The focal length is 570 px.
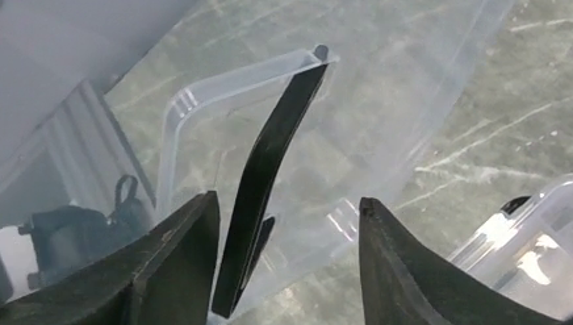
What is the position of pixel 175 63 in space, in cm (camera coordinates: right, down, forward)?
(-12.9, -11.6, 66.8)

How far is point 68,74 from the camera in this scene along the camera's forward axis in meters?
0.710

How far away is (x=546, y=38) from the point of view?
46.7cm

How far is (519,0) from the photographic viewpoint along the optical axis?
488 mm

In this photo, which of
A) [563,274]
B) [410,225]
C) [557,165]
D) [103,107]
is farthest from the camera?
[103,107]

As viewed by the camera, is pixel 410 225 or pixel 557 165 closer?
pixel 557 165

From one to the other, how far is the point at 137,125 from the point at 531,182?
0.433 m

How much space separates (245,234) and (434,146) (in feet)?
1.218

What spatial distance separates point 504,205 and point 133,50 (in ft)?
1.577

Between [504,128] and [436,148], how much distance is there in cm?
5.7

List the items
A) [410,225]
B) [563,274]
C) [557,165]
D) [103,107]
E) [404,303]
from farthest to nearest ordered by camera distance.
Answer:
1. [103,107]
2. [410,225]
3. [557,165]
4. [563,274]
5. [404,303]

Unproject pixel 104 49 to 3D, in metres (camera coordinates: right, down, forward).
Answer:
(-0.225, -0.140, 0.708)

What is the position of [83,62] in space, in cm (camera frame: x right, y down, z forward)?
(-25.0, -12.4, 70.7)

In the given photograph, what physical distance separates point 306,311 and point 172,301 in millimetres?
414

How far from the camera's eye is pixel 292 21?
23.77 inches

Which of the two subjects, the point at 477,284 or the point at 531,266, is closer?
the point at 477,284

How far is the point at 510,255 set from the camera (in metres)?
0.314

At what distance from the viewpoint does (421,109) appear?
1.640ft

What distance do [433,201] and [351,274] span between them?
9.2 cm

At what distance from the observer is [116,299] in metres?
0.082

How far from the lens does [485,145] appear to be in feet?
1.525

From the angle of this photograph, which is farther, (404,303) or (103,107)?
(103,107)

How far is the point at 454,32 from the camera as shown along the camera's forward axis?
20.06 inches
